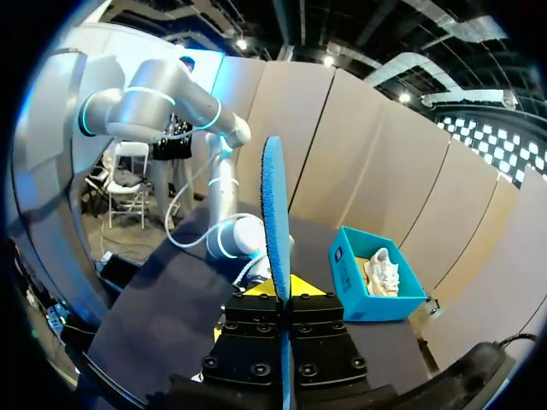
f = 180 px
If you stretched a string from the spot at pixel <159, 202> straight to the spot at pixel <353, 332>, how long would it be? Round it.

Measured point to point, the spot at pixel <159, 202> and the spot at pixel <353, 332> are 73 inches apart.

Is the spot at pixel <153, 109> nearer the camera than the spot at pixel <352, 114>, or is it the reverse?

Looking at the spot at pixel <153, 109> and the spot at pixel <352, 114>, what sits nearer the lens is the spot at pixel <153, 109>.

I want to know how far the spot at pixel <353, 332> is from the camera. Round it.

Measured from the camera, the spot at pixel <353, 332> is 17 inches away.

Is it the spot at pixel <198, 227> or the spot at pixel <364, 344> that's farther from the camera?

Between the spot at pixel <198, 227> and the spot at pixel <364, 344>, the greater distance from the camera belongs to the spot at pixel <198, 227>.

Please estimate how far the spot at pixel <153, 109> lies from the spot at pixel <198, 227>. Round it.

A straight line from the spot at pixel <153, 109> to the spot at pixel <198, 227> would be 21 inches long.

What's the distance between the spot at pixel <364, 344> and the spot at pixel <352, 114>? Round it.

The real-world distance between the spot at pixel <364, 344> and the spot at pixel <352, 114> is approximately 67 inches.

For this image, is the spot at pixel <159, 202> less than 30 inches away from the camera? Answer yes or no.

No.

